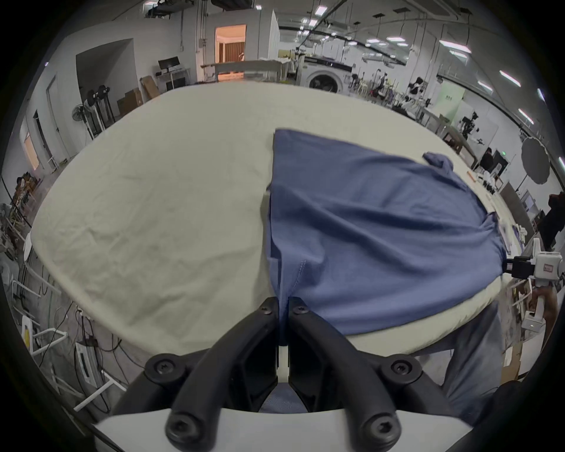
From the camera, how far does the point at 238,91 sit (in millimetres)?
537

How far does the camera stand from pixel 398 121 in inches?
24.35

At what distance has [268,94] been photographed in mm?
520

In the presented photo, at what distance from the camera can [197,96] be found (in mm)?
490

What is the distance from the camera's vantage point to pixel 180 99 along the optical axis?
0.483m

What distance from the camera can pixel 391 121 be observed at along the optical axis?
560mm

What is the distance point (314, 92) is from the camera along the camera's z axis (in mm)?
669

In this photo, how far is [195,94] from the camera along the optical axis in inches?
20.52

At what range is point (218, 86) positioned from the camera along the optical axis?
2.141ft
